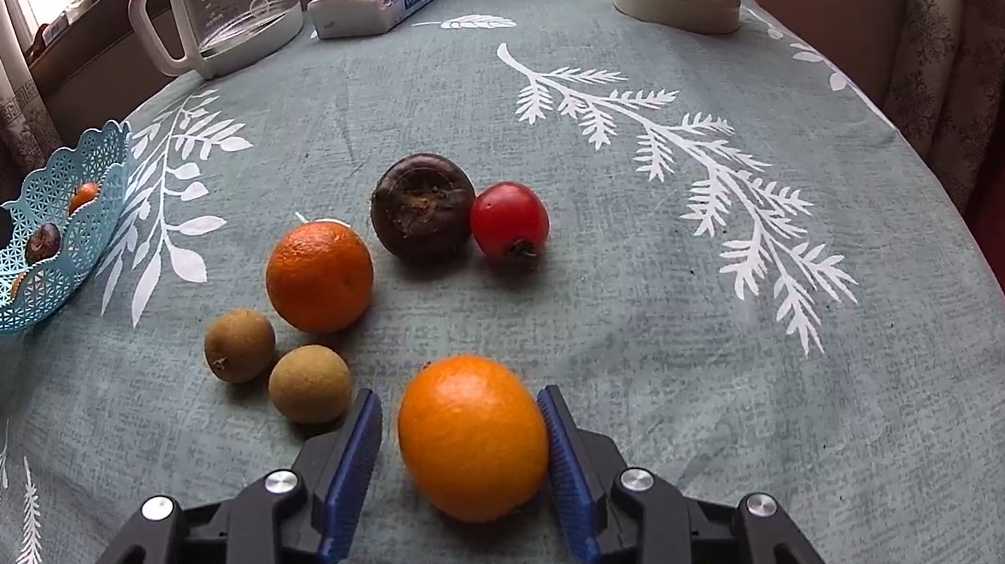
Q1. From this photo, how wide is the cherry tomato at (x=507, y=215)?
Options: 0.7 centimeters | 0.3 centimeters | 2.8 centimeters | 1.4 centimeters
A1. 2.8 centimeters

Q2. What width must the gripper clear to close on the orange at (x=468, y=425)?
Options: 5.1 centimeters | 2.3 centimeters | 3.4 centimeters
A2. 3.4 centimeters

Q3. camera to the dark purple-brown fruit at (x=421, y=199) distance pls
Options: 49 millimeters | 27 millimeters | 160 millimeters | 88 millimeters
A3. 160 millimeters

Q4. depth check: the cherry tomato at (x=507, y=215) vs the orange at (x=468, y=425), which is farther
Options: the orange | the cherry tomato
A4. the cherry tomato

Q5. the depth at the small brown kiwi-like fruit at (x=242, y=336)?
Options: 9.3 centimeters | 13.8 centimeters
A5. 13.8 centimeters

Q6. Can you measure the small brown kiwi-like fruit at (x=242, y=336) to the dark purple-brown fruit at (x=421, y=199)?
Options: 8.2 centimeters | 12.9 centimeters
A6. 8.2 centimeters

